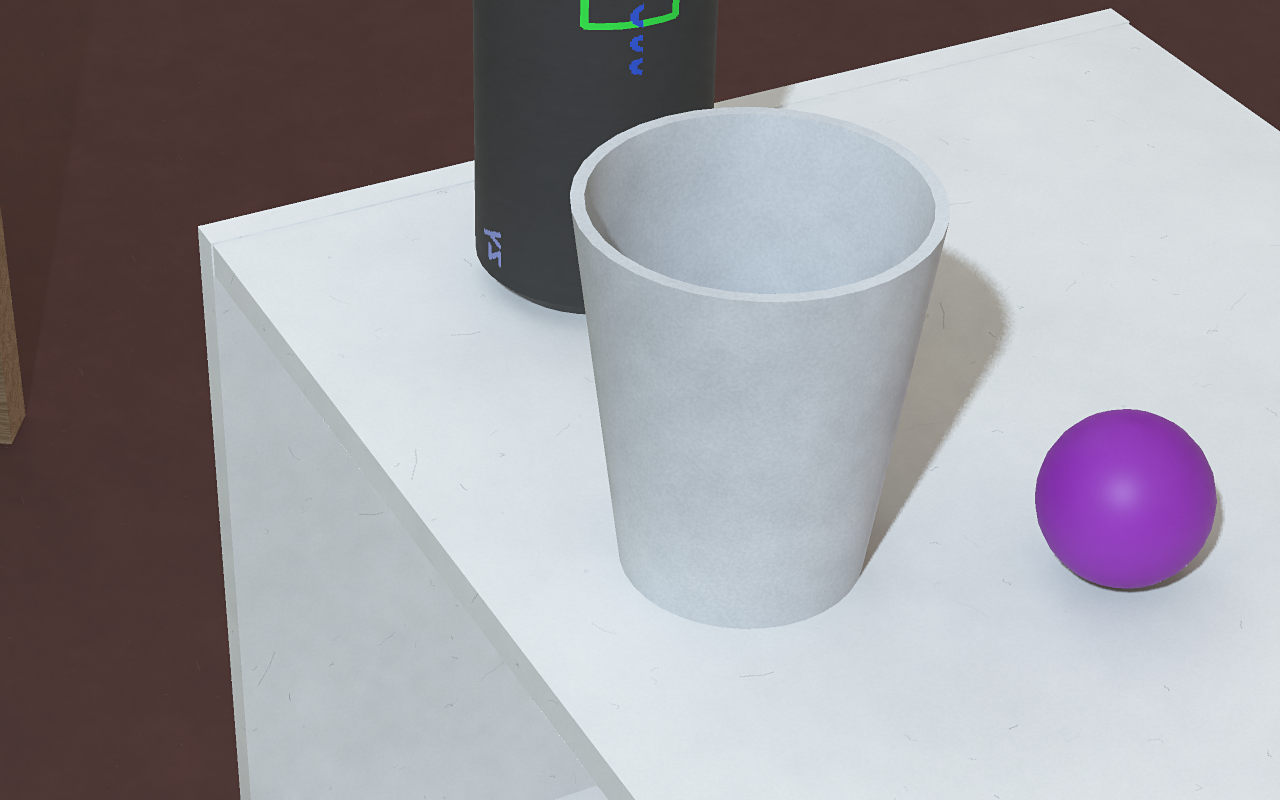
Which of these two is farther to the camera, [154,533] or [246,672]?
[154,533]

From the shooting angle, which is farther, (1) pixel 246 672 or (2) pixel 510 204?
(1) pixel 246 672

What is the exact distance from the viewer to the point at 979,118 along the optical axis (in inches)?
32.47

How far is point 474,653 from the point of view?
88.3cm

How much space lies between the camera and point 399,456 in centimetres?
68.3

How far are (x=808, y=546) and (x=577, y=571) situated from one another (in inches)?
2.29

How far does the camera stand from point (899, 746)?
603 mm

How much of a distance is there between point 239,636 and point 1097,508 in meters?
0.30

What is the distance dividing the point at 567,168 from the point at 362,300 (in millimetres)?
70

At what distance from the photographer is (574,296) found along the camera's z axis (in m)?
0.73

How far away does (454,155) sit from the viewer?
359.1 centimetres

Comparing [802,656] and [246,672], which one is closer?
[802,656]

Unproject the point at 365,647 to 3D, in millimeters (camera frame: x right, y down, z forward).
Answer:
(-82, 74, 860)

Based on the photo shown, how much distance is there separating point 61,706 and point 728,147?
86.18 inches

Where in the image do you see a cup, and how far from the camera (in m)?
[752, 380], 0.585 m

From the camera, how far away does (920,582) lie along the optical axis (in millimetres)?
649

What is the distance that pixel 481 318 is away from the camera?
733mm

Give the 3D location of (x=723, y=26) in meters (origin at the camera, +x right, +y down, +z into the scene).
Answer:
(0.112, -0.502, 3.892)
